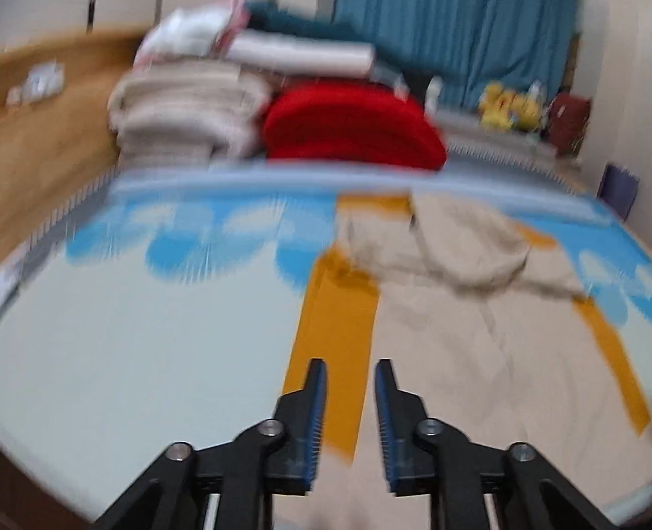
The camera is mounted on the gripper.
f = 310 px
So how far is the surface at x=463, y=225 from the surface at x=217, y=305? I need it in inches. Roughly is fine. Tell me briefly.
Between the surface at x=463, y=225 and the surface at x=217, y=305, the distance is 22 inches.
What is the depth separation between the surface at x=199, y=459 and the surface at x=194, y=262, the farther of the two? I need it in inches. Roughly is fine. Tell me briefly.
Relative to the surface at x=199, y=459, the surface at x=194, y=262 is further back by 19 inches.
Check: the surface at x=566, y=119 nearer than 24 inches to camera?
no
